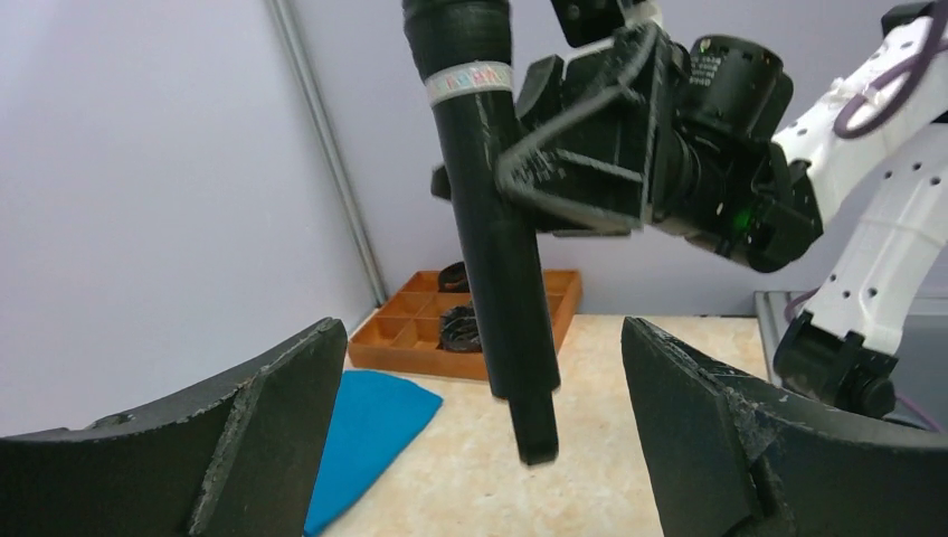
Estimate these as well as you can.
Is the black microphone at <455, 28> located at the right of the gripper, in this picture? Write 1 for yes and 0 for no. 0
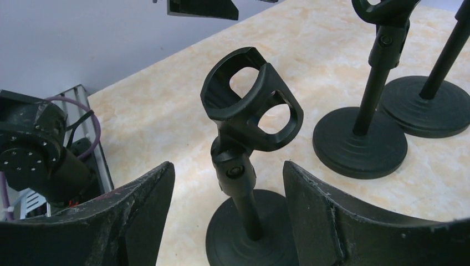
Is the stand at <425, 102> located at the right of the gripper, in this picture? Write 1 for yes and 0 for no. 1
